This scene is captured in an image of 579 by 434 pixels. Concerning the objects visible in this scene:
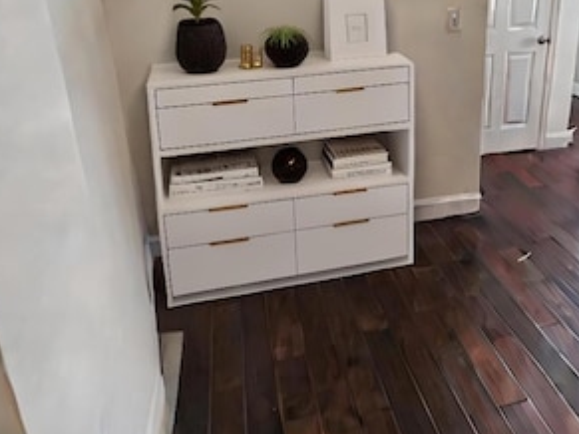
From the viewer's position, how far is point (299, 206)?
7.95ft

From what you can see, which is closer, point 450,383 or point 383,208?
point 450,383

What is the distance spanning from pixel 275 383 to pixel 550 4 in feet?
10.2

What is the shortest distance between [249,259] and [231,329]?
293 millimetres

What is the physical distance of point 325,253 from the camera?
253 centimetres

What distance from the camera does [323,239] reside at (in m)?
2.50

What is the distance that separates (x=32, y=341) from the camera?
97 cm

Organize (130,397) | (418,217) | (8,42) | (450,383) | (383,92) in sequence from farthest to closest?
(418,217), (383,92), (450,383), (130,397), (8,42)

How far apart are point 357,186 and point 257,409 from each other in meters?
0.98

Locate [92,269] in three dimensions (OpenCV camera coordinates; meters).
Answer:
(-0.38, 0.09, 1.24)

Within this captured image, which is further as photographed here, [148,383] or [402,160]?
[402,160]

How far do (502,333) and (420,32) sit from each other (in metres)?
1.46

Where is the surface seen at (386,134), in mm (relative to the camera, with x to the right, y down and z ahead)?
(497, -417, 2619)

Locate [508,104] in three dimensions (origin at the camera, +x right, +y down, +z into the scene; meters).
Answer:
(1.65, -0.84, 3.75)

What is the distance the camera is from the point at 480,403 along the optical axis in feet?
6.12

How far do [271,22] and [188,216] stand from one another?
0.93 m

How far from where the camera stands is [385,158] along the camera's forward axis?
2.47m

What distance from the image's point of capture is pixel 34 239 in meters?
0.98

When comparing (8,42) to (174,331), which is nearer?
(8,42)

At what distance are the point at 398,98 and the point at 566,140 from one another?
2.29m

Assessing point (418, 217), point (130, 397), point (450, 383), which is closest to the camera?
point (130, 397)

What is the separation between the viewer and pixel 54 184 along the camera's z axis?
1042 mm

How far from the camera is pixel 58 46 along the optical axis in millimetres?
1183
